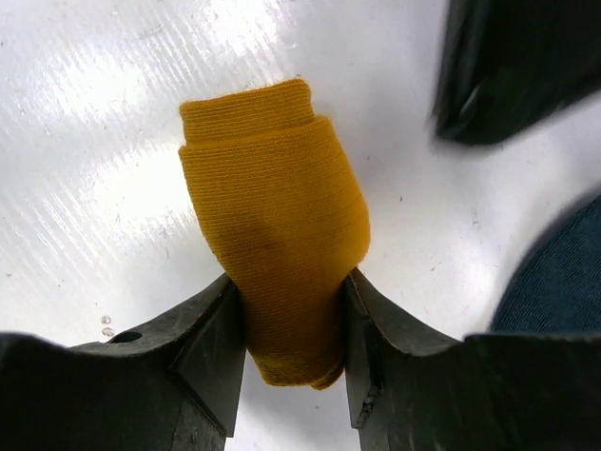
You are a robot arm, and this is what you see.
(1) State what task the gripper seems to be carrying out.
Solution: It seems to be picking up or placing a folded piece of fabric.
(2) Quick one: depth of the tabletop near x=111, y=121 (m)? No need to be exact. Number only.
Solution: 0.14
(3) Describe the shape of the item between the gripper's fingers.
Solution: It is a longish folded bundle with rounded sides and a narrower folded end.
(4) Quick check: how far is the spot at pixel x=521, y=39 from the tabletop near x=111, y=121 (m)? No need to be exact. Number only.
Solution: 0.14
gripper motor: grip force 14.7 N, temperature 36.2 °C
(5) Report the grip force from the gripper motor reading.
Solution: 14.7 N
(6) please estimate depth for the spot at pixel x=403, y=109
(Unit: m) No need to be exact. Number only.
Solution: 0.15
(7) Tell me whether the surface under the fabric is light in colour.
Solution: Yes, it is.
